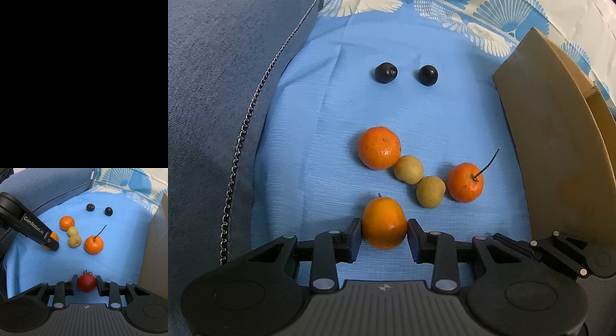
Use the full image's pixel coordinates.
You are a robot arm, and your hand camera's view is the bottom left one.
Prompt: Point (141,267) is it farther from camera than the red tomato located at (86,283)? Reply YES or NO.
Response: YES

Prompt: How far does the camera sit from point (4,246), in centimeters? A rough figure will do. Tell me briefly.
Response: The range from the camera to point (4,246) is 19 centimeters.

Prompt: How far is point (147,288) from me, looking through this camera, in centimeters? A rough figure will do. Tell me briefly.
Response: Point (147,288) lies at roughly 12 centimeters from the camera.

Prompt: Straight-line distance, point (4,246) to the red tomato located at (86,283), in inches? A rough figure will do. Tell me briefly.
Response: distance from point (4,246) to the red tomato located at (86,283) is roughly 9 inches

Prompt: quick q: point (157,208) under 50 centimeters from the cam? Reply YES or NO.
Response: YES

